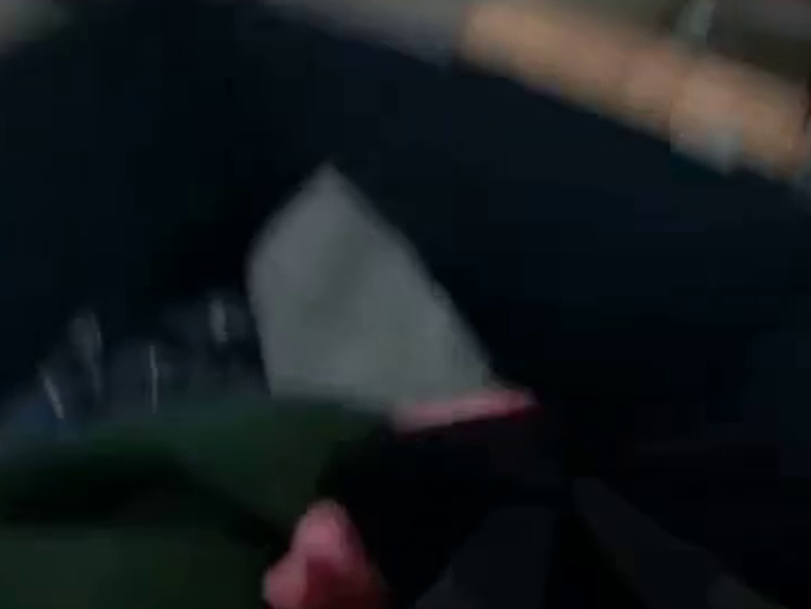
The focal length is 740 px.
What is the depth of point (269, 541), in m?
0.189
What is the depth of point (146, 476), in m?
0.186
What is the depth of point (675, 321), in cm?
27.2
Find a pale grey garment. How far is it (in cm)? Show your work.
Position in the image: (369, 344)
Endpoints: (268, 381), (421, 267)
Size in pixels = √((421 - 268)² + (381 - 267)²) = 191 px
Real size ≈ 7.5 cm
Depth = focal length · real size / size in pixels = 740 · 7.5 / 191 = 29.1 cm
